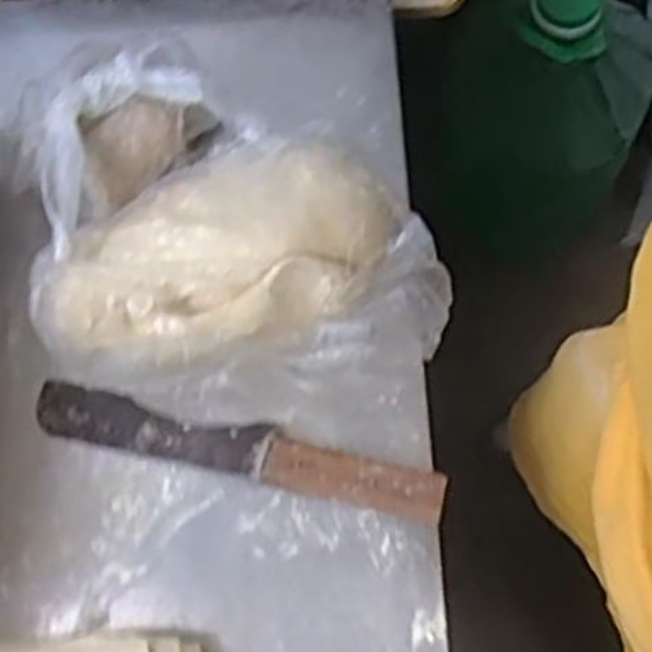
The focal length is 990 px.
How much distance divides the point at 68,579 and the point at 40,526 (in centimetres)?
3.6

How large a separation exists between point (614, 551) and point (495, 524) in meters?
0.735

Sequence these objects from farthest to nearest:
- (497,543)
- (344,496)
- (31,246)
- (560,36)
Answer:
(497,543), (560,36), (31,246), (344,496)

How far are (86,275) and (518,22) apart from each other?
61.9cm

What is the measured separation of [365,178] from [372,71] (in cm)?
13.8

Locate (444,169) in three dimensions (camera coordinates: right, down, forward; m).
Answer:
(0.118, -0.156, 0.972)

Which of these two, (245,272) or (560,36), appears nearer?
(245,272)

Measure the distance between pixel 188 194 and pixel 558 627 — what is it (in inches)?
32.77

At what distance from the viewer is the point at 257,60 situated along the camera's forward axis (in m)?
0.683

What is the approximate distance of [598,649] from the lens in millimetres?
1201

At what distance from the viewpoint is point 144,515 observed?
0.615 m

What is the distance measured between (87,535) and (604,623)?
799mm

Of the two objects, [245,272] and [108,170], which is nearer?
[245,272]

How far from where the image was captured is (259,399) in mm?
545

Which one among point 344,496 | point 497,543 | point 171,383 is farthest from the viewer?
point 497,543

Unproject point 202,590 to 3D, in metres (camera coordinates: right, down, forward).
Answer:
(-0.074, 0.158, 0.606)

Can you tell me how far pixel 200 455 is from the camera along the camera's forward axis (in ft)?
2.022

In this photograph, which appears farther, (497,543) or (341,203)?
(497,543)

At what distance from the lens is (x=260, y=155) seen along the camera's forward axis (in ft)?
1.981

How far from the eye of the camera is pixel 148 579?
60.8 cm

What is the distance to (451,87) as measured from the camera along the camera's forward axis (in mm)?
978

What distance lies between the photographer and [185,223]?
0.586 metres

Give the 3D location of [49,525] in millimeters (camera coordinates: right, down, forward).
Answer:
(-169, 122, 617)
